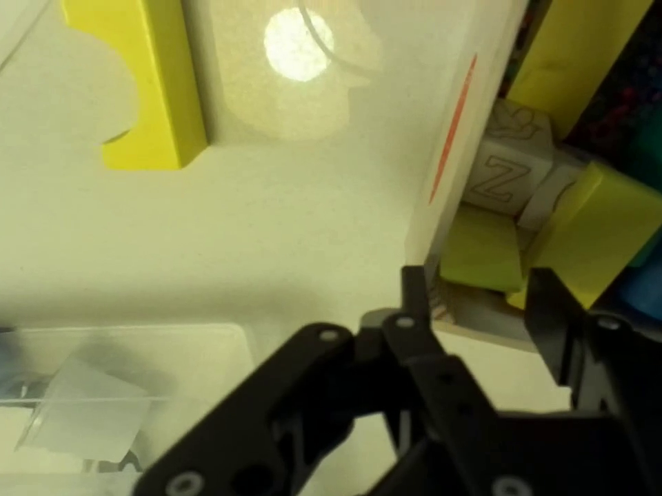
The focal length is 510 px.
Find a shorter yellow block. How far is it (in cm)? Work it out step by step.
Pixel: (483, 249)
Endpoints: (478, 288), (494, 212)
Span in the image = √((494 - 478)² + (288 - 212)²) = 78 px
Physical span ≈ 3.0 cm
Distance from the camera = focal length × physical span / span in the image = 510 × 3.0 / 78 = 19.6 cm
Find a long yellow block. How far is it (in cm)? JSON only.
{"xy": [577, 61], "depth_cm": 17.4}
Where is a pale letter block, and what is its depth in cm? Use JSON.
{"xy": [511, 165], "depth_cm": 17.3}
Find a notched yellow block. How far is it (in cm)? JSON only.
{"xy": [169, 89], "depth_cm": 18.3}
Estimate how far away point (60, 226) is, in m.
0.240
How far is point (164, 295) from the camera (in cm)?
25.6
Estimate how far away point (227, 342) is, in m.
0.269
